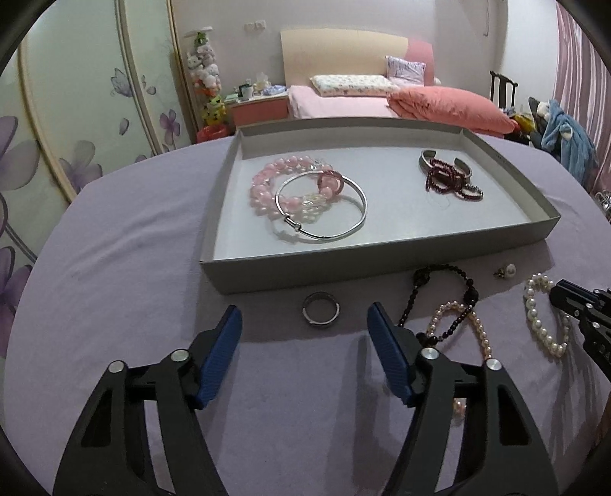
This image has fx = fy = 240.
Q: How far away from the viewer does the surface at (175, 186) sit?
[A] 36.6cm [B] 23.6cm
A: [B]
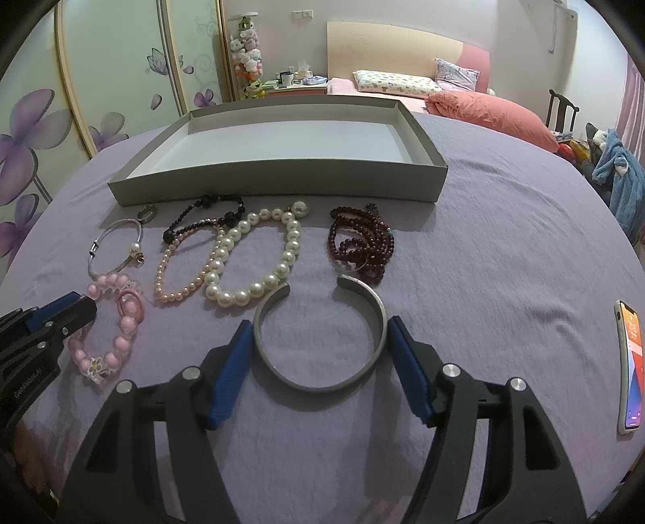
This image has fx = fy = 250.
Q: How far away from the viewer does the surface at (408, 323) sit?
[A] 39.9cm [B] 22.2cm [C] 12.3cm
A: [C]
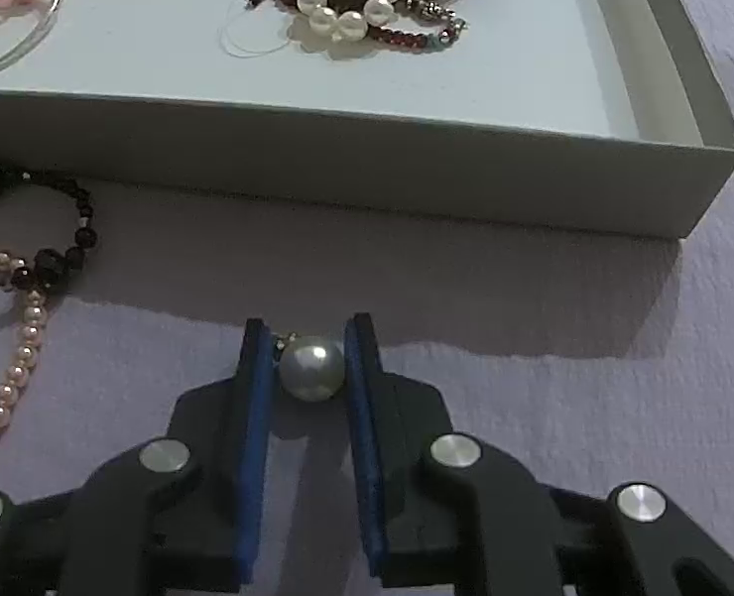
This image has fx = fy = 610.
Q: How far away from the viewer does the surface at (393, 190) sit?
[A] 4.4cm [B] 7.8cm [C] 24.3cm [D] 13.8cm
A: [D]
